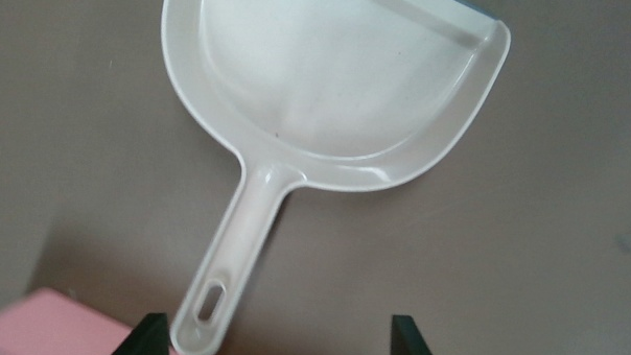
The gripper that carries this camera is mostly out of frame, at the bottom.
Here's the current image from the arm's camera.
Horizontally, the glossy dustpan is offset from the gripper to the right.
